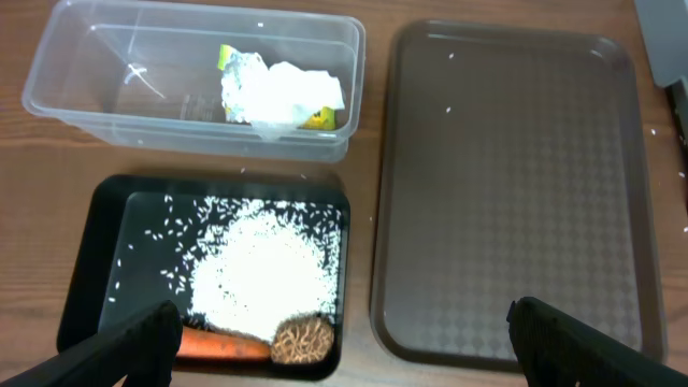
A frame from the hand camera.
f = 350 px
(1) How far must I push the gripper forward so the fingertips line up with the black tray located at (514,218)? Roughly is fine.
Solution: 273 millimetres
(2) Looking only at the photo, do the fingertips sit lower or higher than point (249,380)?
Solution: higher
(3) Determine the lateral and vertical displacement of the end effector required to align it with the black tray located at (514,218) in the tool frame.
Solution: 190 millimetres right, then 127 millimetres down
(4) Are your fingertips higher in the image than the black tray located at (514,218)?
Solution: no
